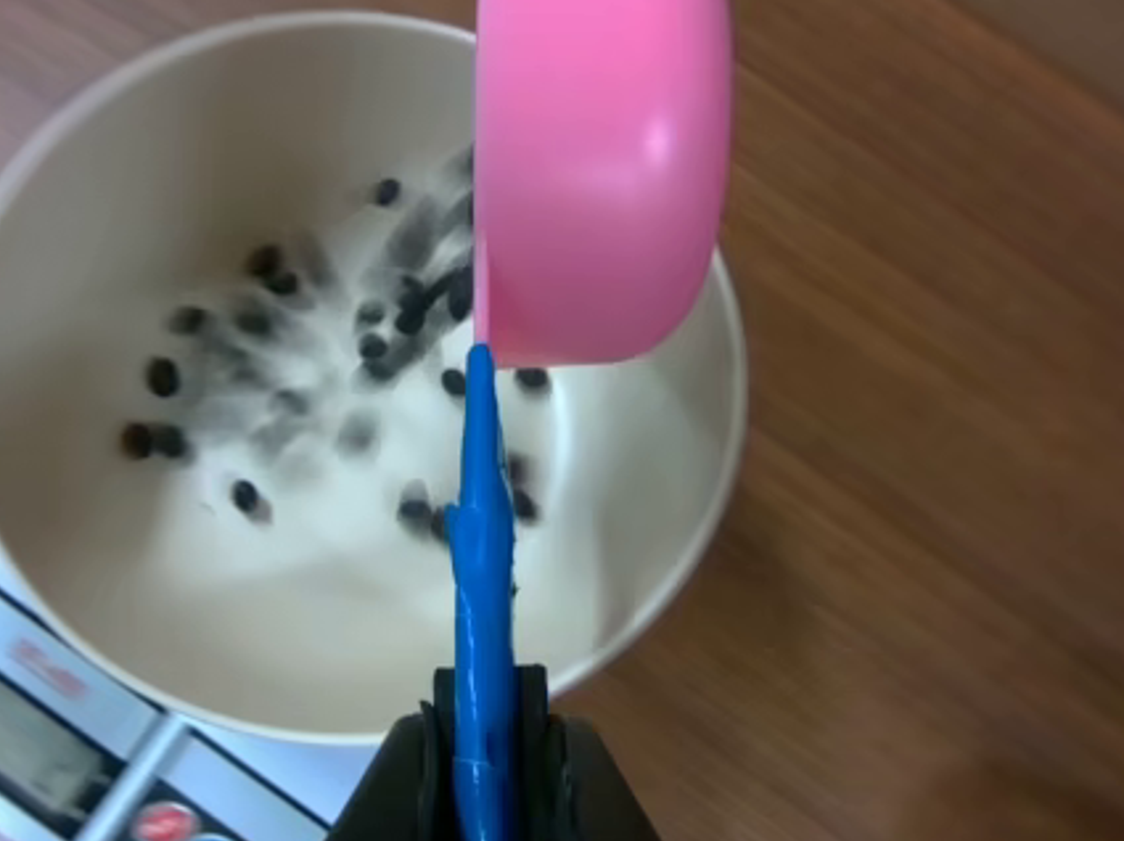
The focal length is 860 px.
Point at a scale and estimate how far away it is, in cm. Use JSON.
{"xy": [117, 813], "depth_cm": 22.4}
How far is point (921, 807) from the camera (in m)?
0.271
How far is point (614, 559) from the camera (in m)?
0.206
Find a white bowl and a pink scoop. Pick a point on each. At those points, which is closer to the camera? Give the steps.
White bowl: at (276, 622), depth ≈ 21.7 cm
Pink scoop: at (604, 40), depth ≈ 10.1 cm
Depths: 10.1 < 21.7
Closer to the camera: pink scoop
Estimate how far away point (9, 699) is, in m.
0.228
